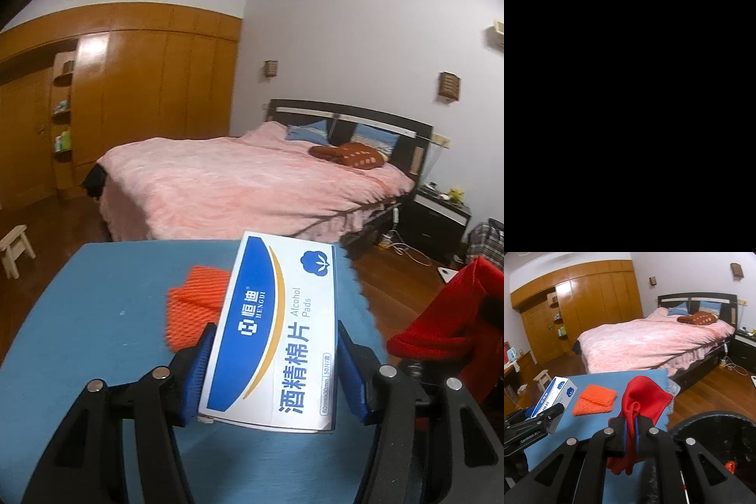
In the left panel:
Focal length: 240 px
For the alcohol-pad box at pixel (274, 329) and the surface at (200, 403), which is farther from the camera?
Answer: the alcohol-pad box at pixel (274, 329)
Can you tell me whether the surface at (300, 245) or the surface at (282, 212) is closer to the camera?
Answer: the surface at (300, 245)
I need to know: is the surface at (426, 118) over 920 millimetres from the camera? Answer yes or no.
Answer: yes
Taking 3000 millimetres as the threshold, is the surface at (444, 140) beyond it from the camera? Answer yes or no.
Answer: no
